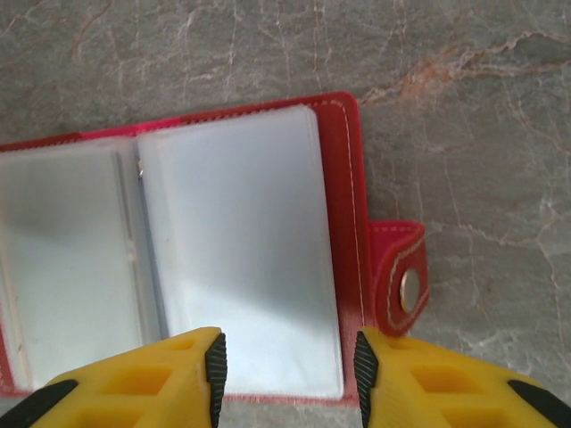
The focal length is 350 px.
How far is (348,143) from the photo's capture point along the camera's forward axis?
0.105m

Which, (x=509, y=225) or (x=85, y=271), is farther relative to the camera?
(x=85, y=271)

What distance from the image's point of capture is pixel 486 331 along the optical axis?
111 millimetres

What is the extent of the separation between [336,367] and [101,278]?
9.1 cm

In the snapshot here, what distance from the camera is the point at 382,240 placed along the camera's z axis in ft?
0.352

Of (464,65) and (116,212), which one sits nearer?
(464,65)

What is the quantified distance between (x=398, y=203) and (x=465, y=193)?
20 mm

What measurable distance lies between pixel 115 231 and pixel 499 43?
0.453 feet

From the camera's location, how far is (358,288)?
4.31 inches

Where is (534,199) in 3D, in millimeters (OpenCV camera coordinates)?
(74, -4, 104)

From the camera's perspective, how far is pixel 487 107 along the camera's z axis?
103mm

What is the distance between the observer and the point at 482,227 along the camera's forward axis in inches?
4.24

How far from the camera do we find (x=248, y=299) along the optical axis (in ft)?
0.384

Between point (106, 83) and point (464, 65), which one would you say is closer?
point (464, 65)

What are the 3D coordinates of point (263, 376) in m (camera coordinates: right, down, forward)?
(-0.009, 0.057, 0.120)

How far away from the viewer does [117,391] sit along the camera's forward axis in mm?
66

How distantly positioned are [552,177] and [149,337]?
14.3cm

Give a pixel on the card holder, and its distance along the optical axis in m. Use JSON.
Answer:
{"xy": [343, 205], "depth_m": 0.107}
